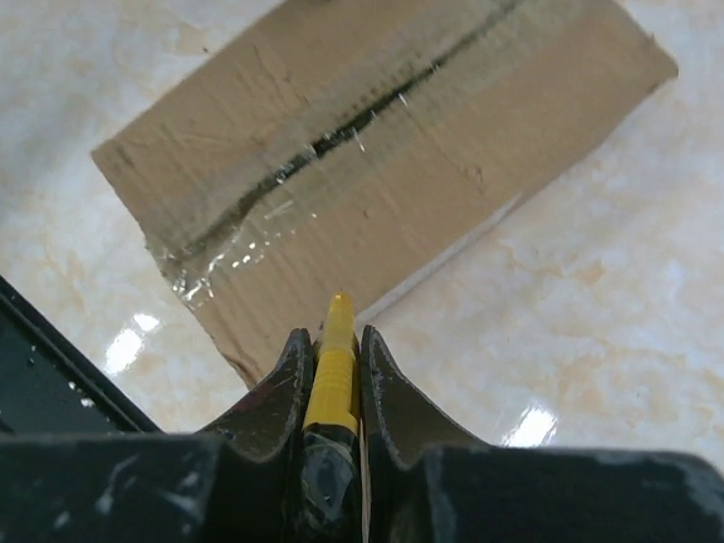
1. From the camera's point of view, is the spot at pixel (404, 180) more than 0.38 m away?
no
